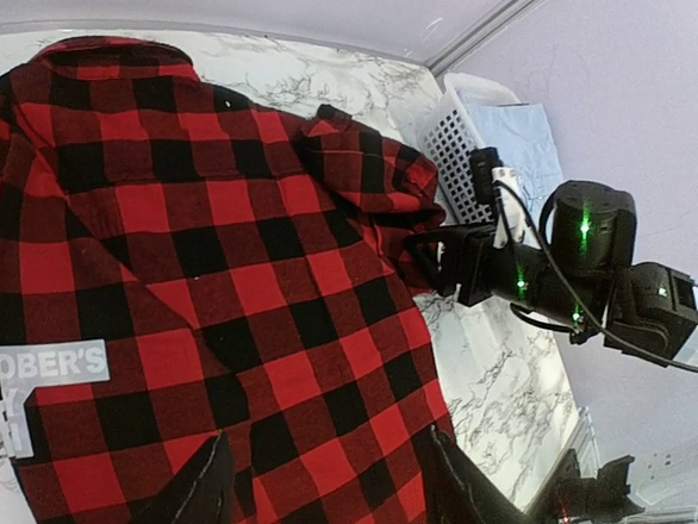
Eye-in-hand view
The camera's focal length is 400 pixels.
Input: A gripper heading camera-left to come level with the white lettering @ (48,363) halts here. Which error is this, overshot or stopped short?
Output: stopped short
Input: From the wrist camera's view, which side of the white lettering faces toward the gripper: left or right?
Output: right
